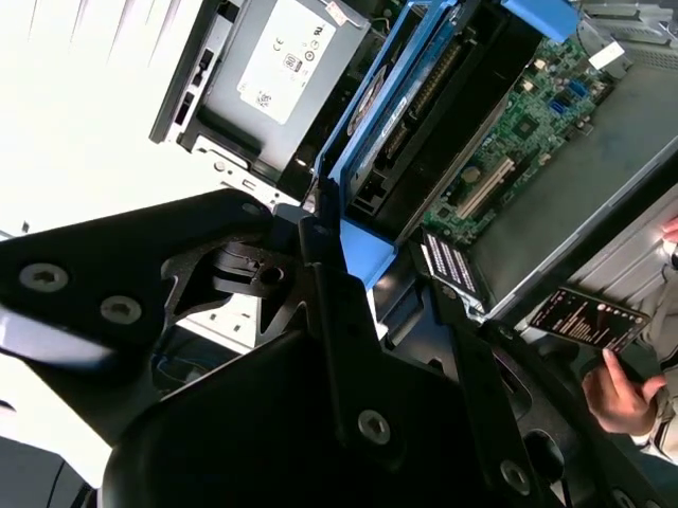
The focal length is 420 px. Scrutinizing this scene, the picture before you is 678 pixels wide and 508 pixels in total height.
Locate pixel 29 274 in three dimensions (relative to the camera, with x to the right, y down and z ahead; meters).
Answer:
(-0.048, 0.004, 0.064)

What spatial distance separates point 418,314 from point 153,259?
74 mm

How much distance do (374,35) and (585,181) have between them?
0.24 metres

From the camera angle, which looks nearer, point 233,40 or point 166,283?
point 166,283

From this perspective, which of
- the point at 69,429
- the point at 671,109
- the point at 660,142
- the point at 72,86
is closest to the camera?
the point at 69,429

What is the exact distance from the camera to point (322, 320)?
0.270 ft

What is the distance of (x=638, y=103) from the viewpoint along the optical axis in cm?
39.1

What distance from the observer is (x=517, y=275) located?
15.51 inches

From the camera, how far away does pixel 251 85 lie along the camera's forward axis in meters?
0.31

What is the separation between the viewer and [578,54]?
0.41 metres

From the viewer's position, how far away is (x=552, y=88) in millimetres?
431

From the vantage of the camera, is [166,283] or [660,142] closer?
[166,283]

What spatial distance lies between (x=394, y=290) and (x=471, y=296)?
1.029ft

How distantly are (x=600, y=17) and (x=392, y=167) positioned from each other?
35.8cm

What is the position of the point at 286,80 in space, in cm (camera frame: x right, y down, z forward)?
(-3.7, -12.5, 30.6)

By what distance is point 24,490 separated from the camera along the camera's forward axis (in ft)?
3.30

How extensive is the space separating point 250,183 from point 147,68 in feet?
0.77

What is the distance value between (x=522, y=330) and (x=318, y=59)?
50.6cm

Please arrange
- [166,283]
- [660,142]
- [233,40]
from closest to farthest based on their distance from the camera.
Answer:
1. [166,283]
2. [233,40]
3. [660,142]

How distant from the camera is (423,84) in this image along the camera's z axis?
125mm

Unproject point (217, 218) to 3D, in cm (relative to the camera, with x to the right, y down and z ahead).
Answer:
(-2.8, -0.8, 9.7)

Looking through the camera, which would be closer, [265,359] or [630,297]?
[265,359]

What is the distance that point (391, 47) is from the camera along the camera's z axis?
18.3 centimetres
